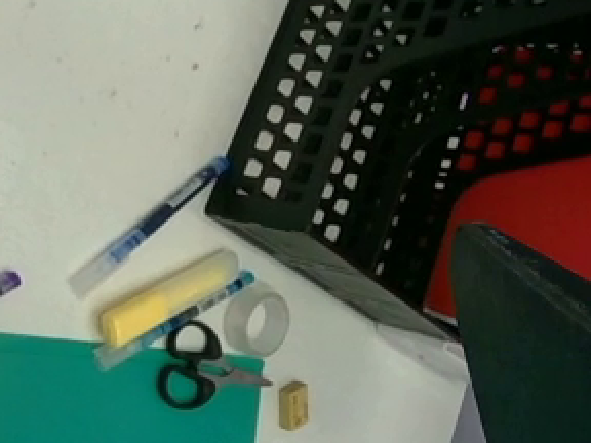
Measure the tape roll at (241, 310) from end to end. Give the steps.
Physical size: about 4.9 cm
Endpoints: (256, 290), (256, 355)
Size in pixels = 355 - 290 = 65 px
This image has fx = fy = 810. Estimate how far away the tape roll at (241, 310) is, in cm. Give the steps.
Depth = focal length * physical size / size in pixels = 810 * 4.9 / 65 = 61.1 cm
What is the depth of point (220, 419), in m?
0.570
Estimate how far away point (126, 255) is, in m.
0.496
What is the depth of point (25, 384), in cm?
45.2
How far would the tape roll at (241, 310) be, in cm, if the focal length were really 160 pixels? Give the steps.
Depth = focal length * physical size / size in pixels = 160 * 4.9 / 65 = 12.1 cm
